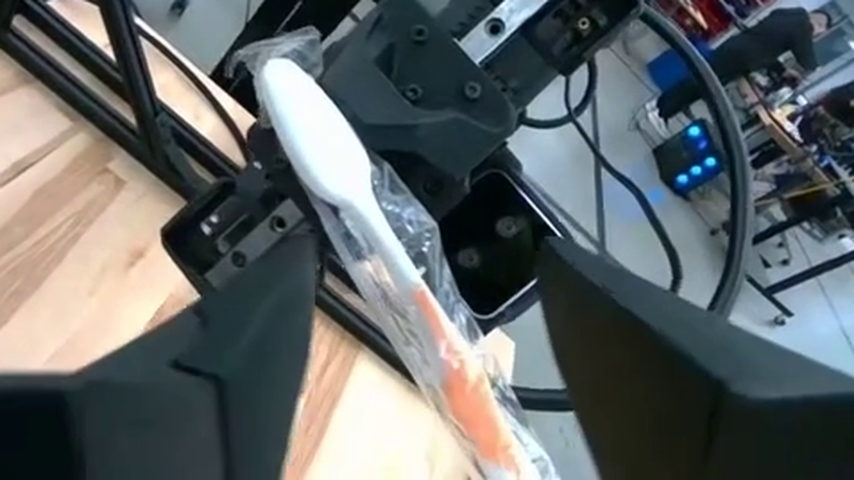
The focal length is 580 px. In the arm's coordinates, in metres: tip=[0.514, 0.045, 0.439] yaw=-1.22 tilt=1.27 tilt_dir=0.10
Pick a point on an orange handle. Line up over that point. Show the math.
Orange handle: pixel (466, 389)
Going straight down, the gripper lands: below the picture
Error right in the picture: about 0.030 m
Error up in the picture: about -0.009 m (as if seen from straight overhead; perspective puts the point's pixel above the landing spot)
Picture right, in the arm's axes = (cos(yaw), sin(yaw)) = (cos(-1.22), sin(-1.22)) = (0.344, -0.939)
Picture up, in the arm's axes = (-sin(yaw), cos(yaw)) = (0.939, 0.344)
Move = error right * picture right + error up * picture up = 0.030 * (0.344, -0.939) + (-0.009) * (0.939, 0.344) = (0.002, -0.031) m
New position = tip + move = (0.514, 0.045) + (0.002, -0.031) = (0.516, 0.014) m
Distance to move = sqrt(0.002^2 + (-0.031)^2) = 0.031 m
Already lined up (within 0.02 m)? 0.031 >= 0.02, so no
